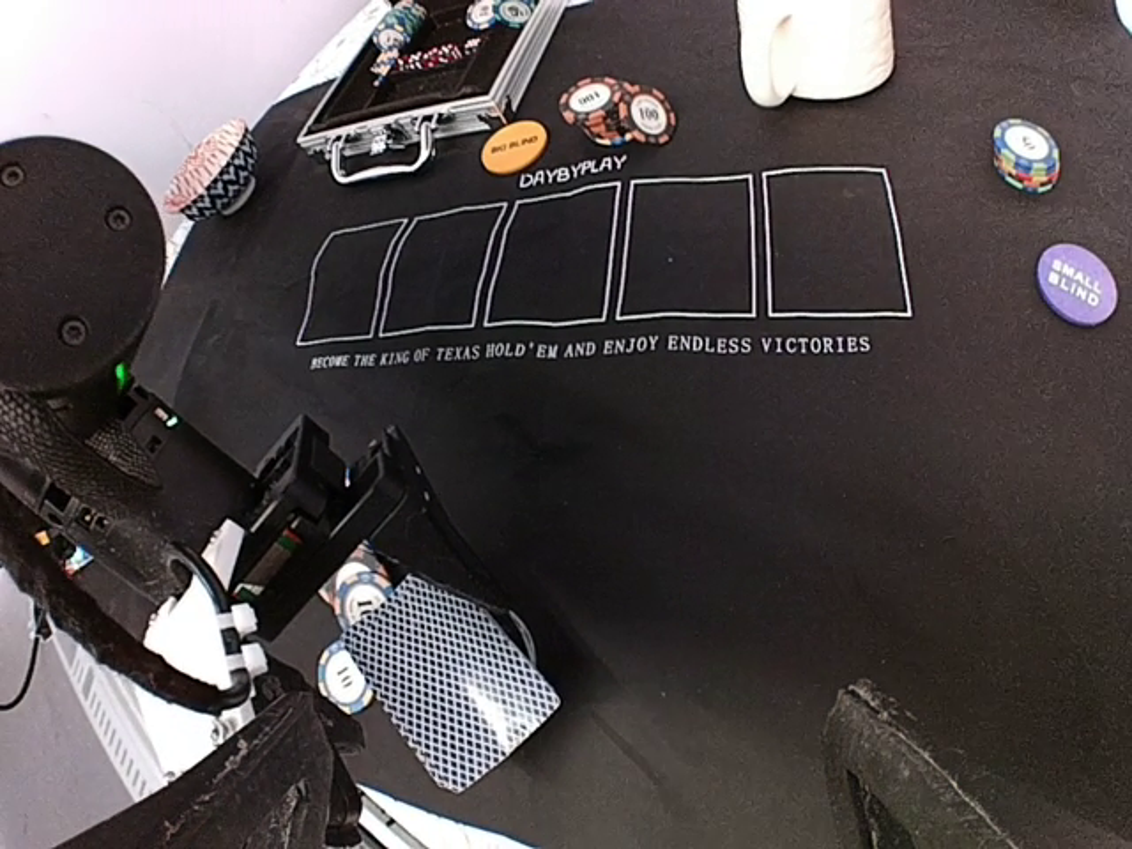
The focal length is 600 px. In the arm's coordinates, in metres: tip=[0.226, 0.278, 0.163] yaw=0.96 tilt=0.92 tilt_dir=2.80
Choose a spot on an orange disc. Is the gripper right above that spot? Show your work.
Orange disc: pixel (517, 145)
Going straight down, the gripper lands at: (704, 695)
Error right in the image ≈ -0.084 m
Error up in the image ≈ 0.340 m
Image right, in the arm's axes = (cos(yaw), sin(yaw)) = (cos(0.96), sin(0.96)) = (0.574, 0.819)
Image up, in the arm's axes = (-sin(yaw), cos(yaw)) = (-0.819, 0.574)
Move = error right * image right + error up * image up = -0.084 * (0.574, 0.819) + 0.340 * (-0.819, 0.574) = (-0.327, 0.126) m
New position = tip + move = (0.226, 0.278) + (-0.327, 0.126) = (-0.101, 0.404) m
Distance to move = sqrt((-0.327)^2 + 0.126^2) = 0.350 m
Lined up (within 0.02 m)? 0.350 >= 0.02, so no
